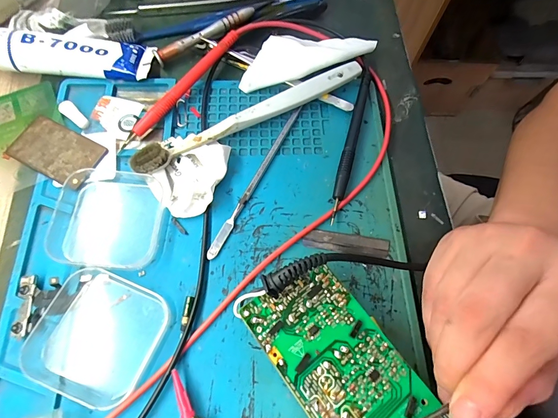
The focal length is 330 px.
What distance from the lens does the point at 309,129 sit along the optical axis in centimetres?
25.1

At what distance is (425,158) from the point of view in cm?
24.9

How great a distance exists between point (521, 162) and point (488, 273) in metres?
0.172

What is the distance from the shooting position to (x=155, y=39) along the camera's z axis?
0.922 feet

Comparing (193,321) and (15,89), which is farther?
(15,89)

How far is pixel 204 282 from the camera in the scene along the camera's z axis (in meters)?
0.207

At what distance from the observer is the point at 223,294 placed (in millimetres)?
205

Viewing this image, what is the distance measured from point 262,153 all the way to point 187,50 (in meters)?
0.114

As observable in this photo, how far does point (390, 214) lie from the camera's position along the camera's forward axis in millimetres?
227

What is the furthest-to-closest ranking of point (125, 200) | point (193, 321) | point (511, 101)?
point (511, 101) → point (125, 200) → point (193, 321)

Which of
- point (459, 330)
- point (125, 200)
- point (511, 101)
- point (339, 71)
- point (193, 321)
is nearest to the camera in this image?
point (459, 330)

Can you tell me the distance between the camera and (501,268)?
15.5cm

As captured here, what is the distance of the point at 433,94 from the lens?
3.620 ft

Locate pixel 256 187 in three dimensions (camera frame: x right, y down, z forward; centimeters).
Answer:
(-1.6, -1.5, 23.1)

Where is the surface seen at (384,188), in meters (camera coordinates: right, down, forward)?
(0.075, -0.015, 0.234)

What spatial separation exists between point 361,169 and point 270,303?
12.0cm

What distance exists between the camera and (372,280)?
0.210 meters

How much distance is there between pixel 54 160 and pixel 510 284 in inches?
11.05

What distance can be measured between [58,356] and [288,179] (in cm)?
17.5

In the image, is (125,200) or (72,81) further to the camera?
(72,81)

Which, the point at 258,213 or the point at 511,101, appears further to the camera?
the point at 511,101

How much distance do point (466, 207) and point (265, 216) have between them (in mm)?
442

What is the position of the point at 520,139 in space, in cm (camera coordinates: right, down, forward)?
(22.0, -6.4, 29.7)
